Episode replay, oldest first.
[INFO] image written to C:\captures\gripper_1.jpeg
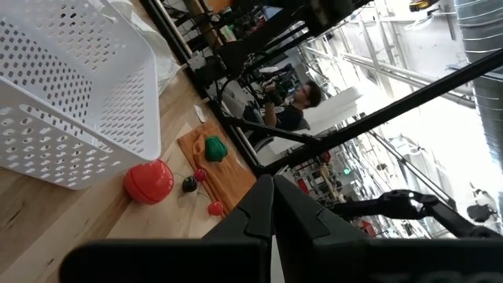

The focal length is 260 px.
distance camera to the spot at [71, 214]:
221 mm
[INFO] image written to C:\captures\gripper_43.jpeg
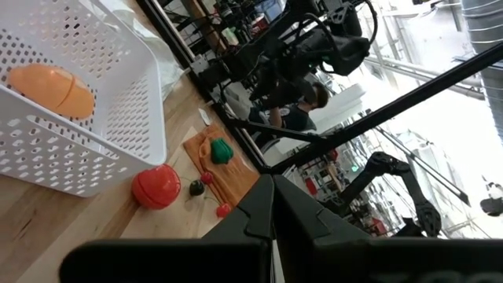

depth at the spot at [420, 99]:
701 mm
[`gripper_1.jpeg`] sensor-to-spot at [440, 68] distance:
2893 mm
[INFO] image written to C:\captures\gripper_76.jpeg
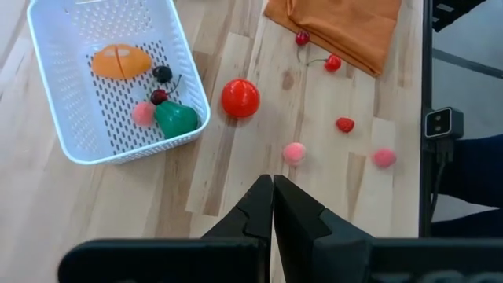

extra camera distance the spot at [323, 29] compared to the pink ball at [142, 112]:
103 mm
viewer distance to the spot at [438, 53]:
1593 mm
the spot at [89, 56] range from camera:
347 mm
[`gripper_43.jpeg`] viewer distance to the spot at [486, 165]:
2797 mm
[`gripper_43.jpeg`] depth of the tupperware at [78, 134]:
174 mm
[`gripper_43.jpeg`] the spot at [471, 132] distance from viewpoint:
2843 mm
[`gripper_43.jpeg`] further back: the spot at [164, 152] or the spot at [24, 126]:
The spot at [164, 152]
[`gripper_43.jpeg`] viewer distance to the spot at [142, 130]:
271 mm
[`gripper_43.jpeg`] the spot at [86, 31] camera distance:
292 mm
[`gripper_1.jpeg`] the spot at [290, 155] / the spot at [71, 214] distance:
684 mm
